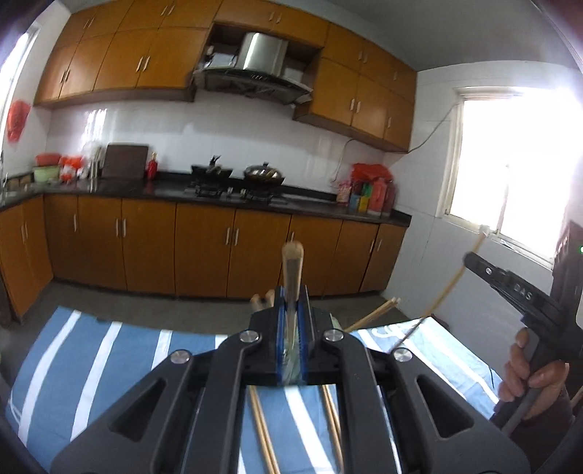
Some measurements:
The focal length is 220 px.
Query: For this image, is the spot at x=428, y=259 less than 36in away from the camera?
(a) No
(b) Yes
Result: a
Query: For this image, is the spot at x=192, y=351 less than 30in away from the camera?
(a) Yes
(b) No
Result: a
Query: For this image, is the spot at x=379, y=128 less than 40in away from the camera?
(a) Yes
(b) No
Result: b
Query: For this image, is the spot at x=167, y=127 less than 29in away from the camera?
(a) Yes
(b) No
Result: b
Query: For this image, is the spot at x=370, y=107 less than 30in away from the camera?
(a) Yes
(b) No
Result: b
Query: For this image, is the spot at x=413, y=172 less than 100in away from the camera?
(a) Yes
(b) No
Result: a
